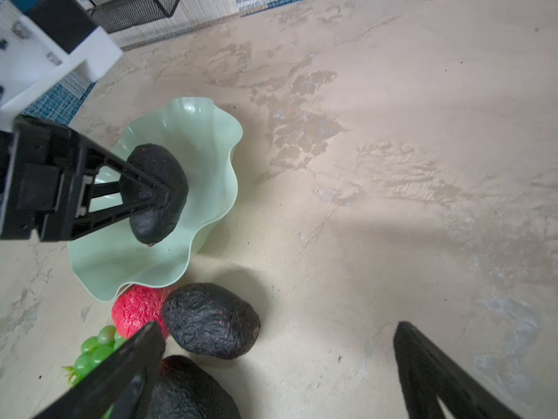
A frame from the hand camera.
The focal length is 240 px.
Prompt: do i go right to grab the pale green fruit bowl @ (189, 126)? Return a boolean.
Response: false

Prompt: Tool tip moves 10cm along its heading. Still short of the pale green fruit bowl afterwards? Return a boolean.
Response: true

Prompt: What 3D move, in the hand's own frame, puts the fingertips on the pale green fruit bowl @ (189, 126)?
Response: left 11.1cm, up 2.6cm, forward 26.2cm

